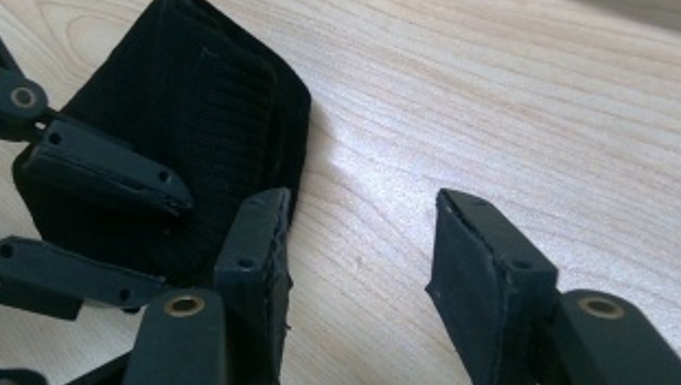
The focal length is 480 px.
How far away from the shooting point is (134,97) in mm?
147

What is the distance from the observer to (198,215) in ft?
0.46

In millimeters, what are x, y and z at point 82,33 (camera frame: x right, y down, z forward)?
(-123, -75, 221)

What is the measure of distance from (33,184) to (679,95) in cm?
18.2

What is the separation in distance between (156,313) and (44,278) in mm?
62

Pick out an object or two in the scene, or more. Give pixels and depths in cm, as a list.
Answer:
- cloth (187, 132): 14.1 cm
- wooden table (535, 99): 15.1 cm

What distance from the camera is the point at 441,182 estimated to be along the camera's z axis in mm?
151

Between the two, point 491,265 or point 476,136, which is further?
point 476,136

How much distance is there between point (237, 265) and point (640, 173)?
0.12m

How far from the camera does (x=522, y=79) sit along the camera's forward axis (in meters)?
0.15

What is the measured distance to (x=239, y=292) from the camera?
0.07 metres

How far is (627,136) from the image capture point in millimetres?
140

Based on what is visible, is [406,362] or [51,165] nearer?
[51,165]

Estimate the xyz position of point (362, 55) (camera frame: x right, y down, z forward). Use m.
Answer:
(0.008, -0.050, 0.173)

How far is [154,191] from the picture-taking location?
0.418 ft

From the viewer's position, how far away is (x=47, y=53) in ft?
0.73

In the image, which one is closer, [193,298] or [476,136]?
[193,298]

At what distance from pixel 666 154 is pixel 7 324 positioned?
23.3 cm
